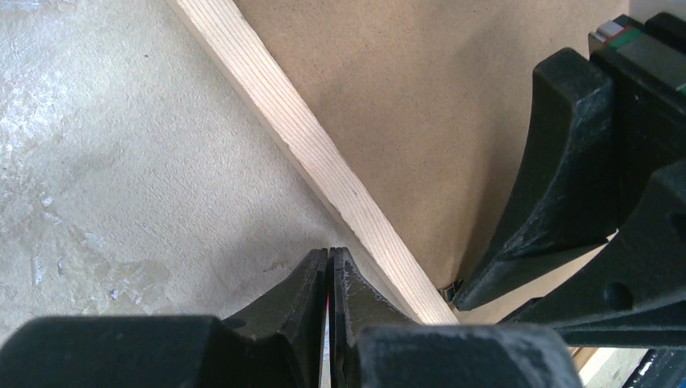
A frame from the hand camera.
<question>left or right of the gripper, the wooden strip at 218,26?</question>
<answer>Left</answer>
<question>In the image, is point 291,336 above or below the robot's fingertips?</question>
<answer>Below</answer>
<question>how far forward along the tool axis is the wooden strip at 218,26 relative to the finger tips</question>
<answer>3.1 centimetres</answer>
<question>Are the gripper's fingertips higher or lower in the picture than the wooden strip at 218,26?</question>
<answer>Lower</answer>
